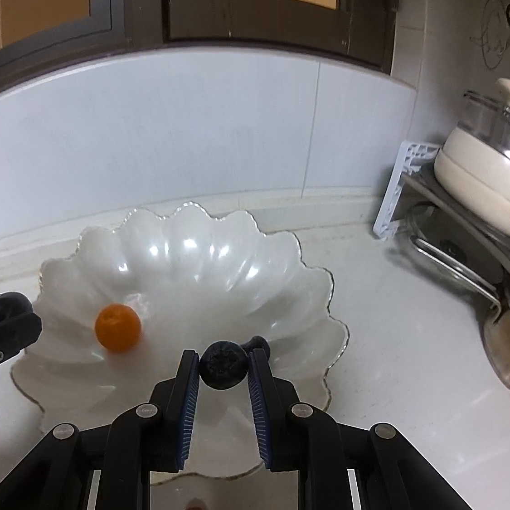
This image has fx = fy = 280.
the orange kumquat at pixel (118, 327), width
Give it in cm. about 4.6 cm
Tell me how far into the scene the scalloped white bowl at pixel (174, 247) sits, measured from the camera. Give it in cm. about 31.7 cm
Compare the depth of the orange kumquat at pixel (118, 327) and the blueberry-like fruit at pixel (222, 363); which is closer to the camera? the blueberry-like fruit
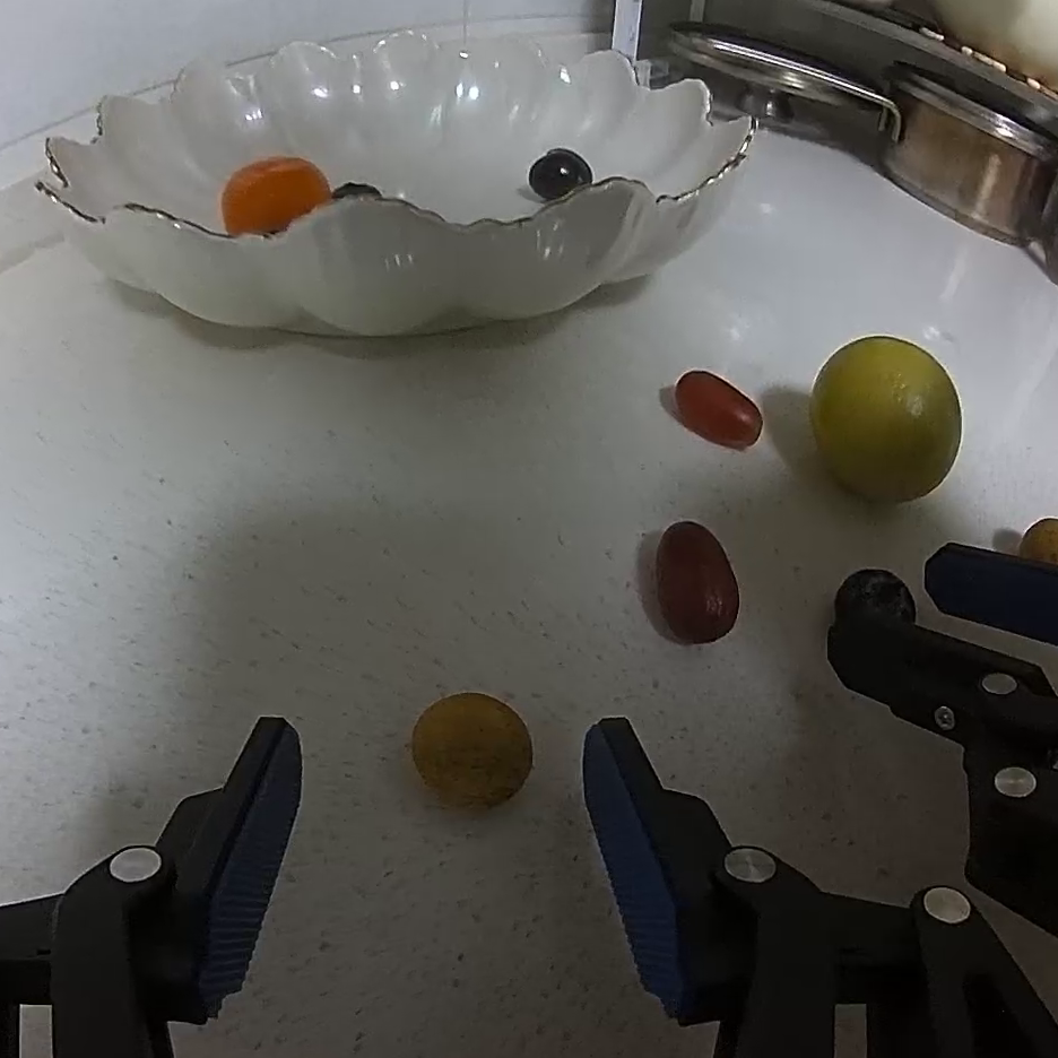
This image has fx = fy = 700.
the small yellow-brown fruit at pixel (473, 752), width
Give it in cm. about 2.2 cm
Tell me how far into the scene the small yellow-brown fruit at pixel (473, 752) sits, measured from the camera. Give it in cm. about 12.3 cm
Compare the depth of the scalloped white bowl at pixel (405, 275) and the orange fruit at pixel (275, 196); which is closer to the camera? the scalloped white bowl
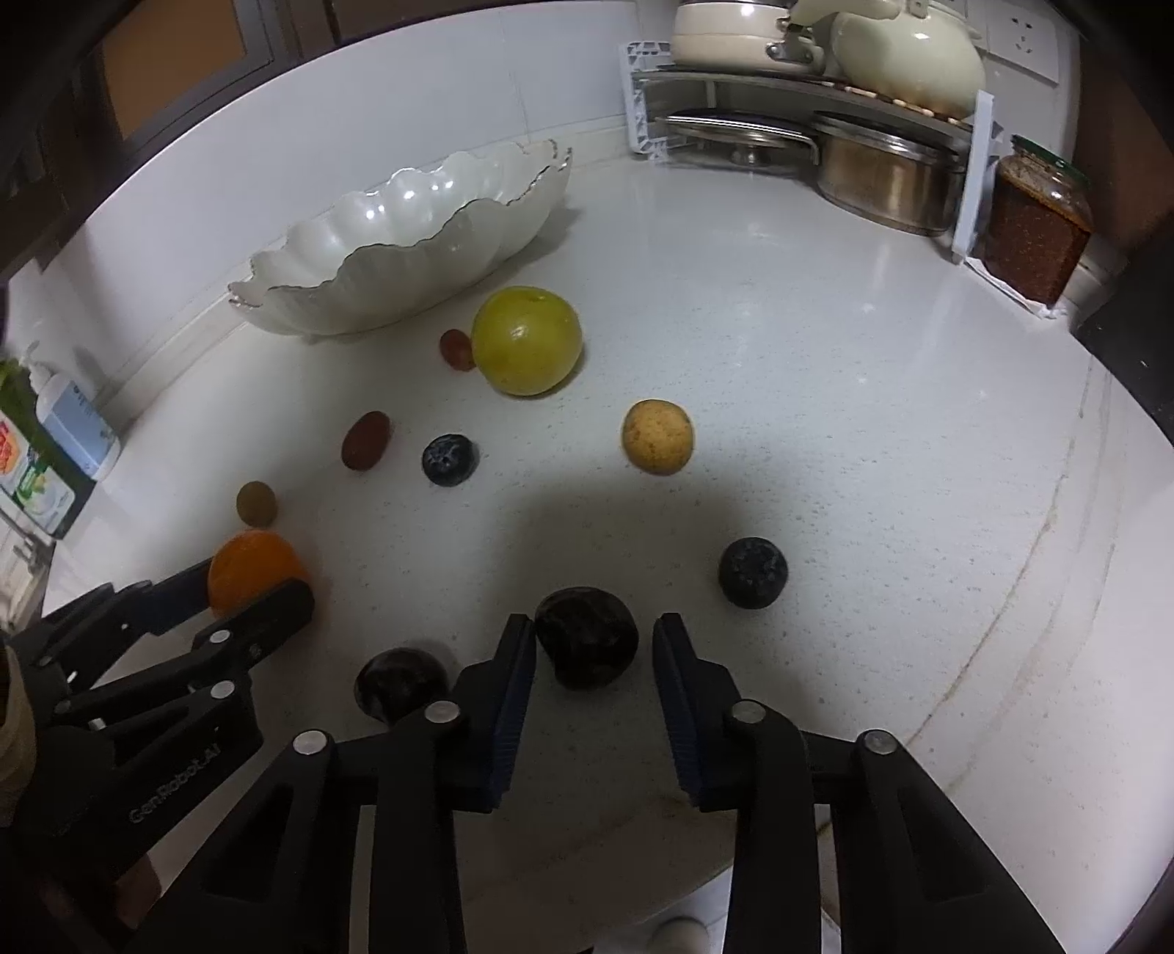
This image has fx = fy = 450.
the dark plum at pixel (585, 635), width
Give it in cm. about 2.5 cm
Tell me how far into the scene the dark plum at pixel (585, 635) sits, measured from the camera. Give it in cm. about 11.4 cm
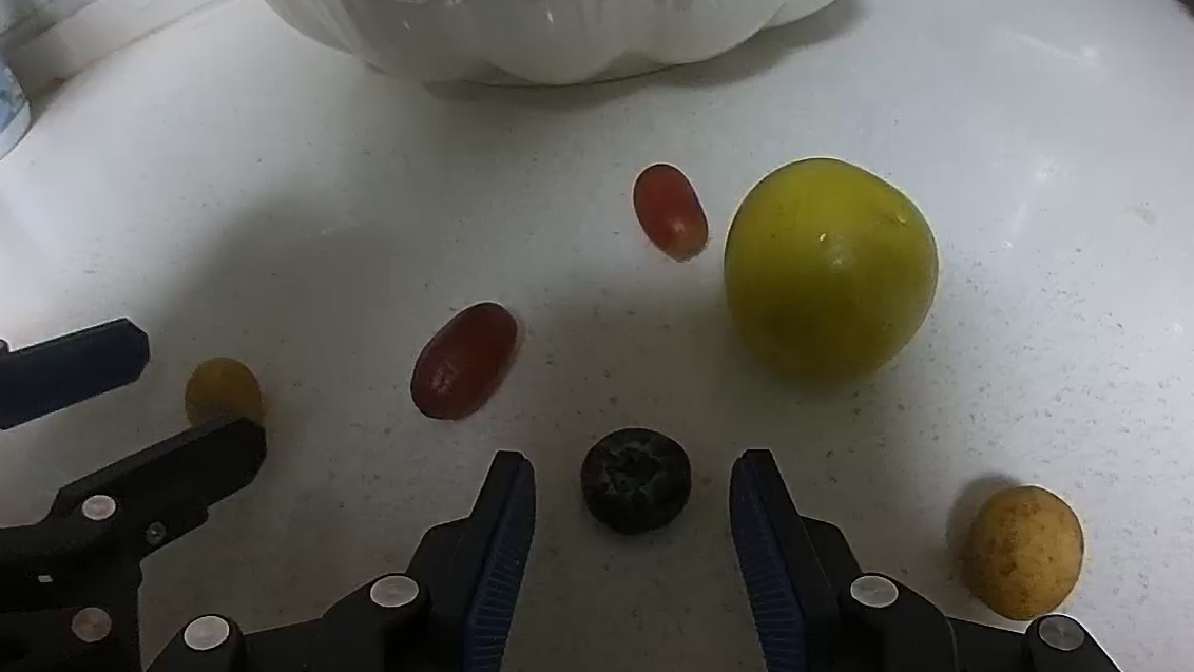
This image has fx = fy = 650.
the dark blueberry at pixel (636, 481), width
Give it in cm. about 2.2 cm
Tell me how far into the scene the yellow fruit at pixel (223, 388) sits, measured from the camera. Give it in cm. about 13.9 cm
